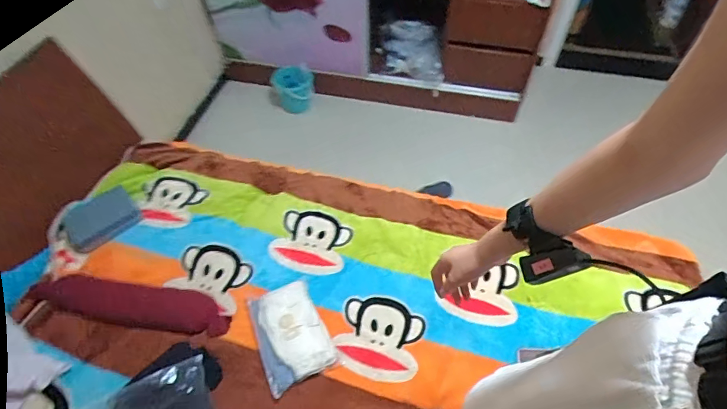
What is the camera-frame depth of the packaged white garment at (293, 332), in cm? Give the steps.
Opposite edges: (267, 292), (306, 378)
Actual span across the line of sight ≈ 28.1 cm
Span in pixels = sqrt((306 - 267)^2 + (378 - 292)^2) = 94 px
Focal length ≈ 440 px
Distance from the camera = focal length * actual span / span in pixels = 440 * 28.1 / 94 = 131.5 cm
